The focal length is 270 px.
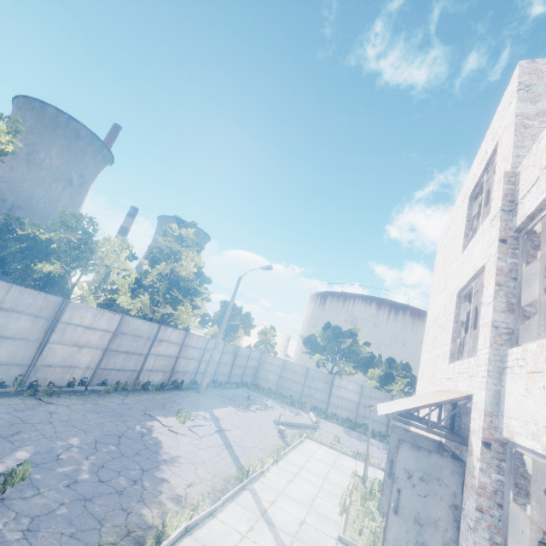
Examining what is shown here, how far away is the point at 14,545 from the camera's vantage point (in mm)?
4605

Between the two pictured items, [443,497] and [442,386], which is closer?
[443,497]

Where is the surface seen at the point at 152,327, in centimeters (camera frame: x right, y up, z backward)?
(-717, -322, -1622)

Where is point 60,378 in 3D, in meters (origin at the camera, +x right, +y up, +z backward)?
(-9.42, -4.68, -12.12)

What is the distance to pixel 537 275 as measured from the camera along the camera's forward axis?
4.73m

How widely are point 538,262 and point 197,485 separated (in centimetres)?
997

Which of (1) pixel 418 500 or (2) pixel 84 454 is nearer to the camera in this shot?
(1) pixel 418 500

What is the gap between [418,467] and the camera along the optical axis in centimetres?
543

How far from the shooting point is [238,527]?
267 inches

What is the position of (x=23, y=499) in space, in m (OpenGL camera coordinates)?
(-5.11, -4.64, -5.59)

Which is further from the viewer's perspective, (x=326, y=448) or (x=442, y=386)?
(x=326, y=448)

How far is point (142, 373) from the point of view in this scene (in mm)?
16359

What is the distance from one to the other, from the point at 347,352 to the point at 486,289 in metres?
26.2

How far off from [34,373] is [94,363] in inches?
96.6

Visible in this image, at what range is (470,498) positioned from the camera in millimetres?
4207

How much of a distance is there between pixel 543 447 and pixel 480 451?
1355mm

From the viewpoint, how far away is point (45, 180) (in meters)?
66.6

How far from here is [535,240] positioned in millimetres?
4926

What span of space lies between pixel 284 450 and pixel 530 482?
10.8 metres

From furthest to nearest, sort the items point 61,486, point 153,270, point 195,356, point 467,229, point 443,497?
point 195,356, point 153,270, point 467,229, point 61,486, point 443,497

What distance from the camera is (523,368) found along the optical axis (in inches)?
150

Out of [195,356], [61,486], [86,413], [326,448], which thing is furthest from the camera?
[195,356]

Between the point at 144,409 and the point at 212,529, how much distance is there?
7810mm
